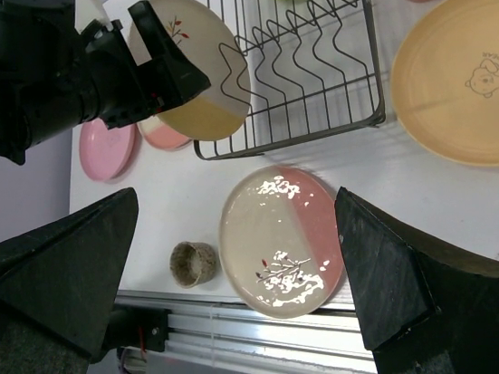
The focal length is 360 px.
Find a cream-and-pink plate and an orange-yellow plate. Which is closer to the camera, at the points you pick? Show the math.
Cream-and-pink plate: pixel (281, 258), depth ≈ 50.4 cm
Orange-yellow plate: pixel (460, 74), depth ≈ 40.1 cm
Compare the depths: 40.1 < 50.4
Closer to the camera: orange-yellow plate
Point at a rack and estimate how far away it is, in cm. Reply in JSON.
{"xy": [307, 45], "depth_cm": 52.7}
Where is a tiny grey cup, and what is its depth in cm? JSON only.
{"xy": [192, 260], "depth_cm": 60.4}
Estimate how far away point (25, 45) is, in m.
0.227
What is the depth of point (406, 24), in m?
0.447
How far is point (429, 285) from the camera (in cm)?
7.1
